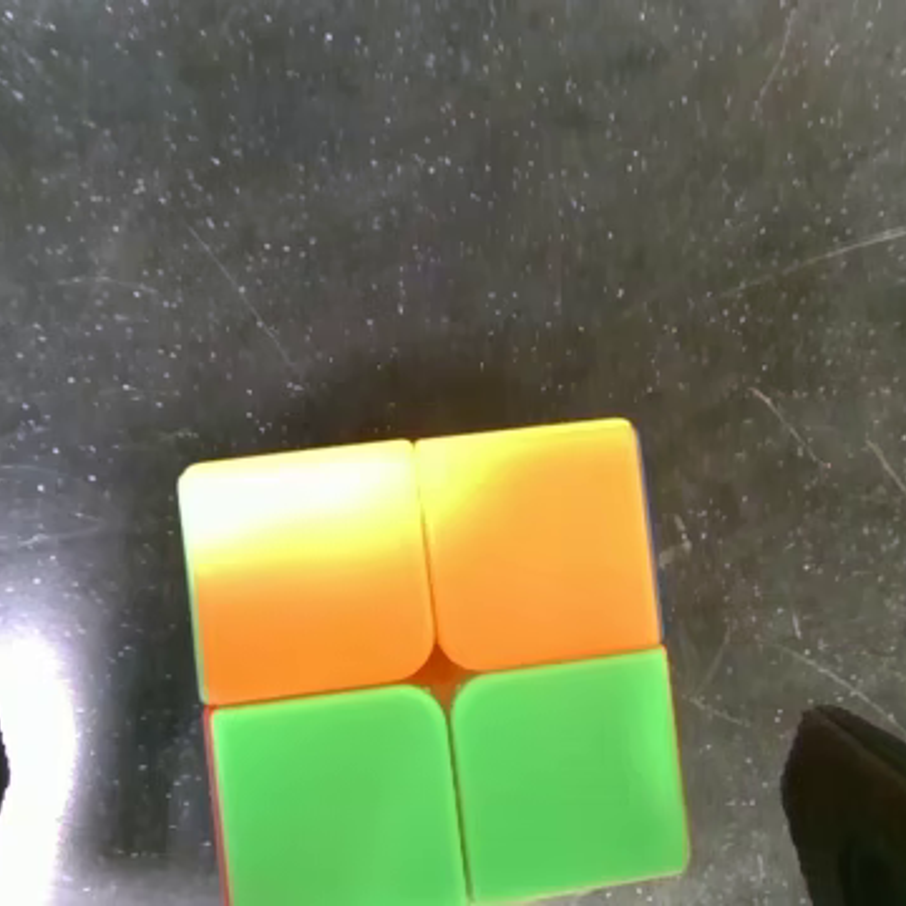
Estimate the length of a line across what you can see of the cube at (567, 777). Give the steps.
Physical size ~ 2.8 cm
Edge pixels: (460, 792), (677, 763)
Size in pixels = sqrt((677 - 460)**2 + (792 - 763)**2) = 219 px
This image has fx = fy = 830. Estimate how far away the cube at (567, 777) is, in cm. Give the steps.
Depth = focal length * physical size / size in pixels = 830 * 2.8 / 219 = 10.6 cm
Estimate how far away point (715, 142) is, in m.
0.15
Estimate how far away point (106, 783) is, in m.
0.14
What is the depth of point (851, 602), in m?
0.15
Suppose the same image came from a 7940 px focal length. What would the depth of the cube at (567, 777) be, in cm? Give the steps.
Depth = focal length * physical size / size in pixels = 7940 * 2.8 / 219 = 101.5 cm
